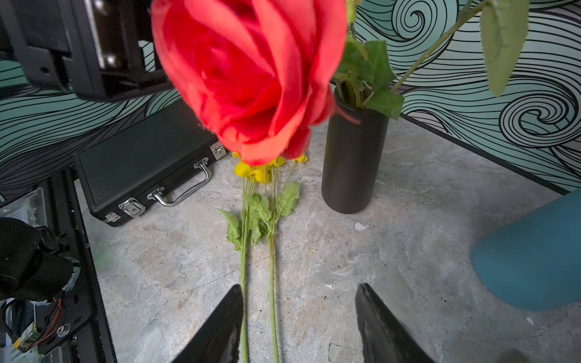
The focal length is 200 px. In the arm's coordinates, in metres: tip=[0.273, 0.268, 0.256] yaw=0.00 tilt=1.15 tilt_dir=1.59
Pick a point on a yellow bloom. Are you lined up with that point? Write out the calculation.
Yellow bloom: pixel (243, 170)
Where the gripper would land if lowered vertically: (305, 337)
Gap right in the picture ≈ -0.125 m
Gap up in the picture ≈ 0.266 m
Picture right, in the arm's axes = (cos(yaw), sin(yaw)) = (cos(0.00), sin(0.00)) = (1.000, 0.000)
Picture up, in the arm's axes = (-sin(yaw), cos(yaw)) = (0.000, 1.000)
Move = gap right × picture right + gap up × picture up = -0.125 × (1.000, 0.000) + 0.266 × (0.000, 1.000) = (-0.125, 0.266) m
New position = tip + move = (0.273, 0.268) + (-0.125, 0.266) = (0.148, 0.534) m
Length of the move = √((-0.125)² + 0.266²) = 0.294 m
Lined up (within 0.02 m)? 0.294 ≥ 0.02, so no
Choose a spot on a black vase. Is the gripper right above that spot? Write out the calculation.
Black vase: pixel (354, 148)
Where the gripper would land if lowered vertically: (305, 337)
Gap right in the picture ≈ 0.073 m
Gap up in the picture ≈ 0.186 m
Picture right, in the arm's axes = (cos(yaw), sin(yaw)) = (cos(0.00), sin(0.00)) = (1.000, 0.000)
Picture up, in the arm's axes = (-sin(yaw), cos(yaw)) = (0.000, 1.000)
Move = gap right × picture right + gap up × picture up = 0.073 × (1.000, 0.000) + 0.186 × (0.000, 1.000) = (0.073, 0.186) m
New position = tip + move = (0.273, 0.268) + (0.073, 0.186) = (0.346, 0.454) m
Length of the move = √(0.073² + 0.186²) = 0.200 m
Lined up (within 0.02 m)? 0.200 ≥ 0.02, so no
